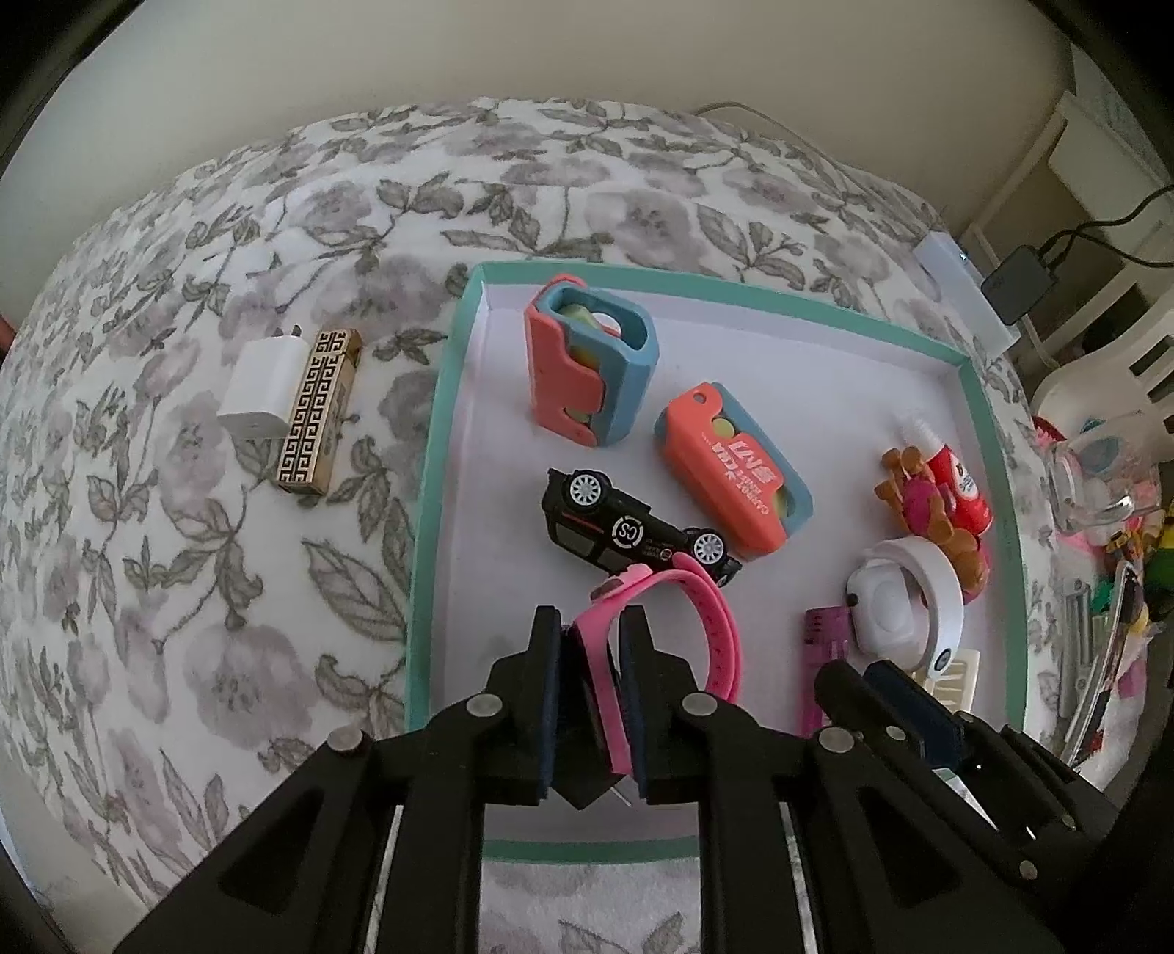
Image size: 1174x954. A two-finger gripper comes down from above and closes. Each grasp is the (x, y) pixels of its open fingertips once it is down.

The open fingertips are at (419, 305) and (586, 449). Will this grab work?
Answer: No

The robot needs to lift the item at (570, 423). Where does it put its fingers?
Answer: [[513, 327], [674, 418]]

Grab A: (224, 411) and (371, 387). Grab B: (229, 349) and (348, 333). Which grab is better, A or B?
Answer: A

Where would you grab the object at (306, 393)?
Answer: [[251, 476], [372, 451]]

